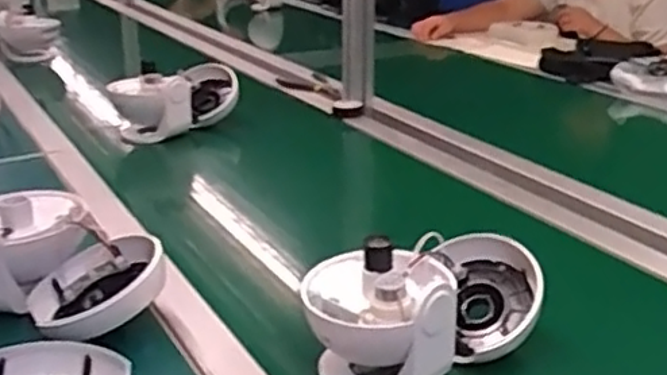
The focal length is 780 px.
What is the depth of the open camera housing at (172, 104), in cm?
122.4
